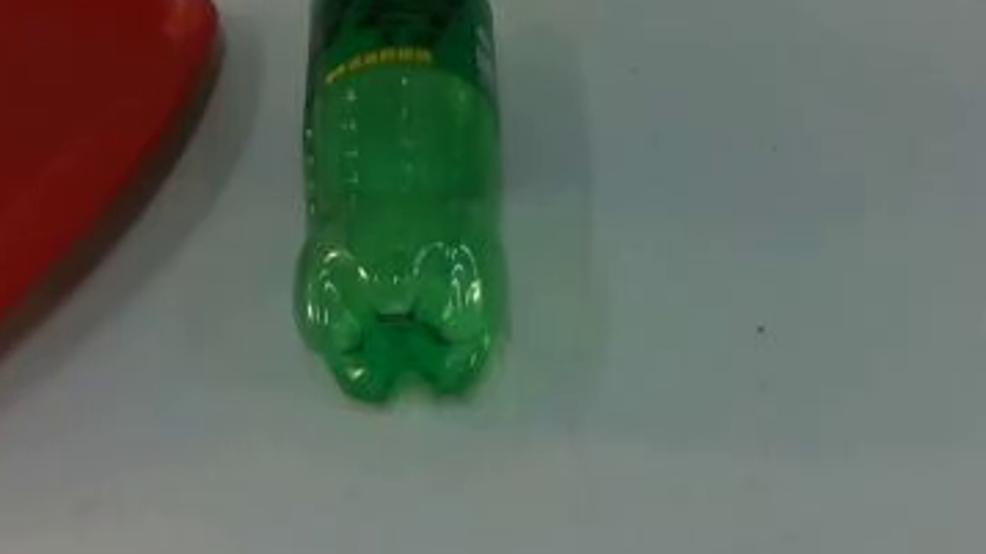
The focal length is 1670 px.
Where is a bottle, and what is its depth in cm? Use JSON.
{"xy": [400, 257], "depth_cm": 47.9}
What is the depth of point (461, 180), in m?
0.506
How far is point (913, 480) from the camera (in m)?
0.492
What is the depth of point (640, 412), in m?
0.511
